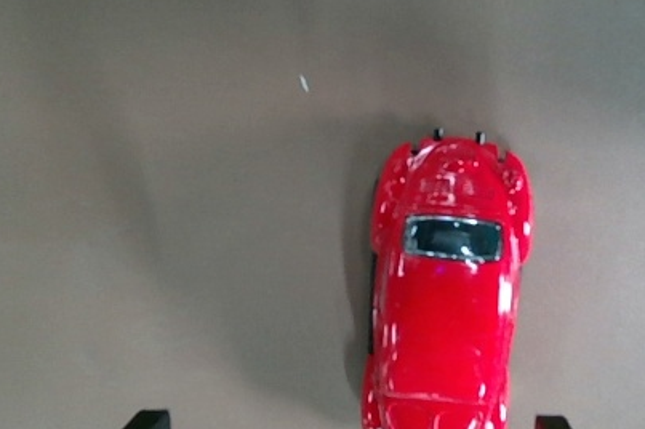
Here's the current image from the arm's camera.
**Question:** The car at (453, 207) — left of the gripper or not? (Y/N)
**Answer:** N

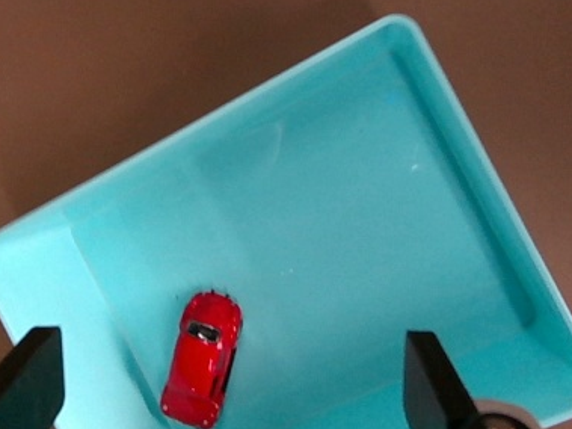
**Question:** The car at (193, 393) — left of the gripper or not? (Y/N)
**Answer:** Y

